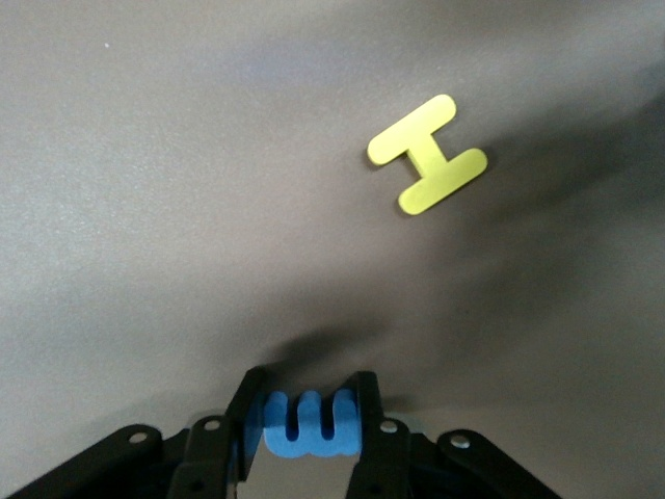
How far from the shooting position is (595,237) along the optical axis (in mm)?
144

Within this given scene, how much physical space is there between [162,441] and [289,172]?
93 mm

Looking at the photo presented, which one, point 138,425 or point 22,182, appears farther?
point 22,182

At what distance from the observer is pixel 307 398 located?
0.148 m

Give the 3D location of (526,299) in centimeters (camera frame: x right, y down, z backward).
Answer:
(7.0, 1.7, -14.8)

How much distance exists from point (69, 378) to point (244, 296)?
77 mm

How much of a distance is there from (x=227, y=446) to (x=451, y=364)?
0.282 feet

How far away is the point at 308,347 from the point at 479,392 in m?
0.069

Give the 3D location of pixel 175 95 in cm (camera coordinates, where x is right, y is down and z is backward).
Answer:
(-5.4, -5.3, -13.5)

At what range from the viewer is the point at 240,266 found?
0.478ft

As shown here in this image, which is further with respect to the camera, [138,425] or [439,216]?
[439,216]

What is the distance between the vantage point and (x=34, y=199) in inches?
5.55

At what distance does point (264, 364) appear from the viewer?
6.01 inches

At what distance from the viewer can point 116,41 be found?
13.1 cm

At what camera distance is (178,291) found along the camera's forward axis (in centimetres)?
14.7

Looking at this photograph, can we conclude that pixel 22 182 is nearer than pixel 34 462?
Yes

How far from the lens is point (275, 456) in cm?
16.0

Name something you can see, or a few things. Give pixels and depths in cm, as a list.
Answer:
- blue m-like lowercase letter (310, 425): 14.4 cm
